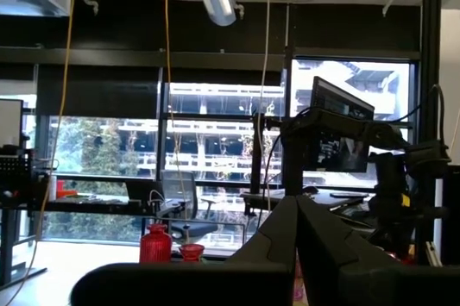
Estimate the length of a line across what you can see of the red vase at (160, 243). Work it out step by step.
Physical span: about 4.4 cm
Endpoints: (141, 243), (172, 243)
Apparent span = 172 - 141 = 31 px
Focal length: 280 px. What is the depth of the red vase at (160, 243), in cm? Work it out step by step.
Distance from the camera = focal length * physical span / apparent span = 280 * 4.4 / 31 = 39.7 cm
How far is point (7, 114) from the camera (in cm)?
207.7
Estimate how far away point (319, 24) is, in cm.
325.4
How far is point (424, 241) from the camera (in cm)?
70.6
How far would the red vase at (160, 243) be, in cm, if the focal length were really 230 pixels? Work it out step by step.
Distance from the camera = focal length * physical span / apparent span = 230 * 4.4 / 31 = 32.6 cm
